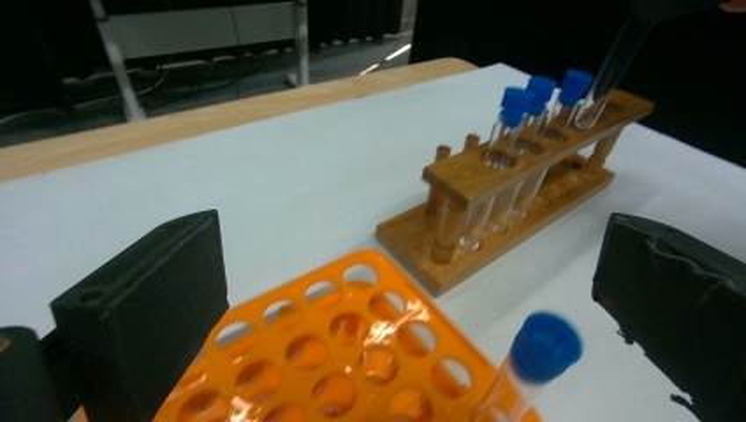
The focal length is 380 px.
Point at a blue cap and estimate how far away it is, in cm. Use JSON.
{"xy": [548, 347], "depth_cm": 10.4}
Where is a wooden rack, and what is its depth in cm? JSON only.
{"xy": [465, 181], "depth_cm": 21.0}
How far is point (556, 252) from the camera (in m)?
0.297
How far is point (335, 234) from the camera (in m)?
0.291
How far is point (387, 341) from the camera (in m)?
0.174
